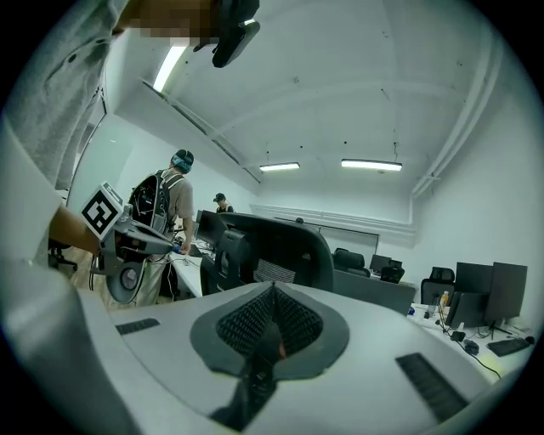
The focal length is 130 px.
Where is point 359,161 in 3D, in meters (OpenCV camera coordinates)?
(1.682, -1.086, 2.116)

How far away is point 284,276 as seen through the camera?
235mm

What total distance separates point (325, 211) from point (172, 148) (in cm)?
448.5

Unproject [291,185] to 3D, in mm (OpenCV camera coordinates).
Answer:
(672, -1084, 4381)

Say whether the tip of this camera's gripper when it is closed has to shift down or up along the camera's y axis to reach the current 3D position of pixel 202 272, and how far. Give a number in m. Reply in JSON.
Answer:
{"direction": "down", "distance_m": 0.146}

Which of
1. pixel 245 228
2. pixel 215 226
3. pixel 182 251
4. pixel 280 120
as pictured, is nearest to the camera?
pixel 245 228

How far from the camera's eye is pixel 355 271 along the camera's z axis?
125.8 centimetres

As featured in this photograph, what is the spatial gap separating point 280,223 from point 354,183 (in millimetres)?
3958

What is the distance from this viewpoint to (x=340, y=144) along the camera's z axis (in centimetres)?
256.3

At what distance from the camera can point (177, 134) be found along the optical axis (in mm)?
2555

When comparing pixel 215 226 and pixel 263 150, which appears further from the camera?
pixel 263 150

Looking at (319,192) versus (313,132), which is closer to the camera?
(313,132)

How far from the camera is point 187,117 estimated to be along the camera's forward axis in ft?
8.720

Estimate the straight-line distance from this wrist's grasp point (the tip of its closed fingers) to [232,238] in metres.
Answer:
0.134

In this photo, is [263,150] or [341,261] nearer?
[341,261]

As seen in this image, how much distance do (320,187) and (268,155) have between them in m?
1.901

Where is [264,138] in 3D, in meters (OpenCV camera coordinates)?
(-0.209, -2.081, 3.088)

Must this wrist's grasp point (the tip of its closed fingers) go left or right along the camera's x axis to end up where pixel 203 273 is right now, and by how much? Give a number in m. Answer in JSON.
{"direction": "left", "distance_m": 0.238}

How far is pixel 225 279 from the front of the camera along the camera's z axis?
0.216 m

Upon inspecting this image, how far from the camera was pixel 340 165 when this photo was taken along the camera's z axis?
3.135 m

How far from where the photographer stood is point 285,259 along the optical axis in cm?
23.4

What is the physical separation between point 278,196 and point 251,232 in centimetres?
447.5

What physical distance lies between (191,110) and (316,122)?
3.113 m

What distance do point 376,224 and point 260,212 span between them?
3.838 metres

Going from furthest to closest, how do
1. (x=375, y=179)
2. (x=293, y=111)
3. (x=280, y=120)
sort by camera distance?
(x=375, y=179) > (x=280, y=120) > (x=293, y=111)

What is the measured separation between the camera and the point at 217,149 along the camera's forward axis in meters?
3.609

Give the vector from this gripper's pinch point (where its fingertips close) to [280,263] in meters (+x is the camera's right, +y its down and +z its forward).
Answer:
(0.021, 0.037, 0.131)
